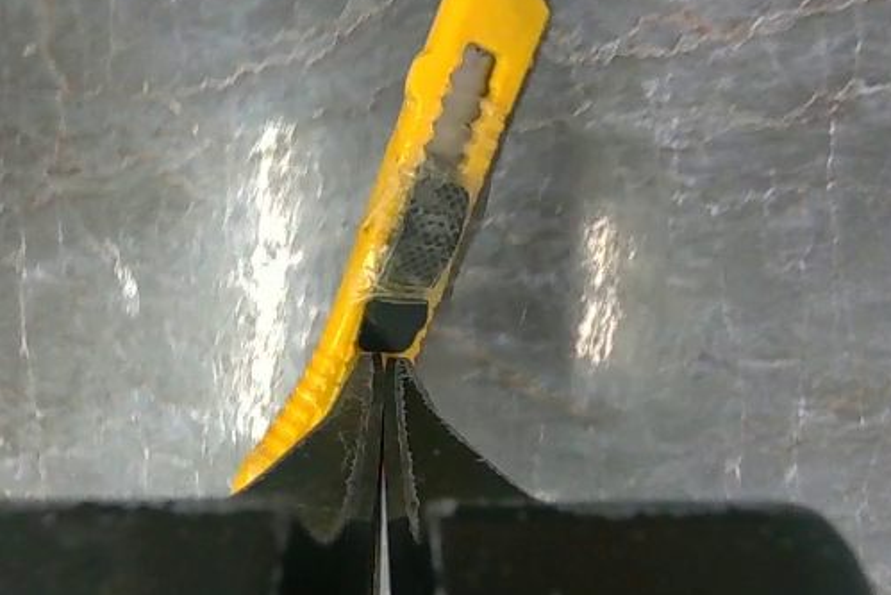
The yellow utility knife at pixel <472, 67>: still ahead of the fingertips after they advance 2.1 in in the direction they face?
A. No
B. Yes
A
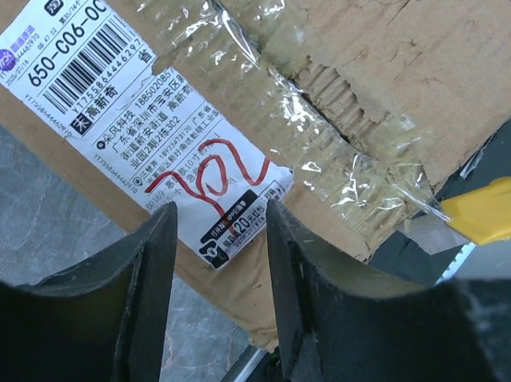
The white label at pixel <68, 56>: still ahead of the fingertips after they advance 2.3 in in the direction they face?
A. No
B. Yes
A
